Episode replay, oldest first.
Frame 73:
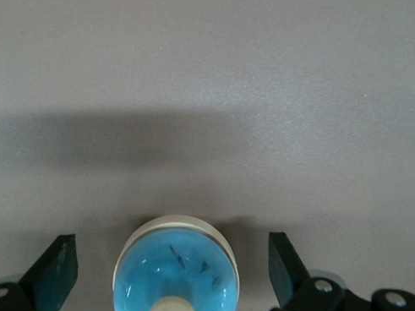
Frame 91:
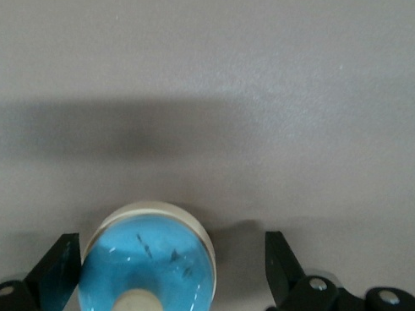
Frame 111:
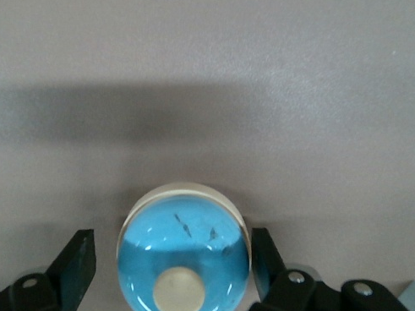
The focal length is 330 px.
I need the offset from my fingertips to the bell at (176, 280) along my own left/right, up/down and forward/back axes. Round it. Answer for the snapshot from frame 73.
right 0.00 m, down 0.00 m, back 0.03 m
